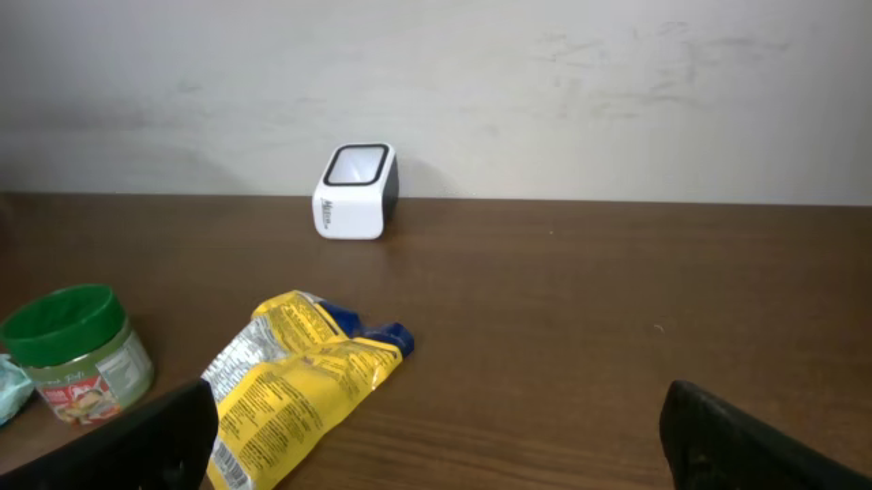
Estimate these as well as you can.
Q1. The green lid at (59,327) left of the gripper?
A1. Yes.

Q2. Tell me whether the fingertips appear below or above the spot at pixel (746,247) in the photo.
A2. In the photo, the fingertips are below the spot at pixel (746,247).

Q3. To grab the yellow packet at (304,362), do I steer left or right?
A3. The answer is left.

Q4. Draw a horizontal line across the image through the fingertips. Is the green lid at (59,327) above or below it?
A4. The green lid at (59,327) appears above the fingertips in the image.

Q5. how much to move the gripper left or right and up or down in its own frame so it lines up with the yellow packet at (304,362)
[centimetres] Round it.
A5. Shift 10 centimetres to the left and 15 centimetres down.

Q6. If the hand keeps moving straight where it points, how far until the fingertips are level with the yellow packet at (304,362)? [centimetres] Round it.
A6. Still 19 centimetres.

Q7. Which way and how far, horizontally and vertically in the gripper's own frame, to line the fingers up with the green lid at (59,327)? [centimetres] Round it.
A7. The sideways and vertical offset from the gripper's axis to the green lid at (59,327) is 26 centimetres to the left and 11 centimetres down.

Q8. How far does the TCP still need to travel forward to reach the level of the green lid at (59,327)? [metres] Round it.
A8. 0.18 metres ahead.

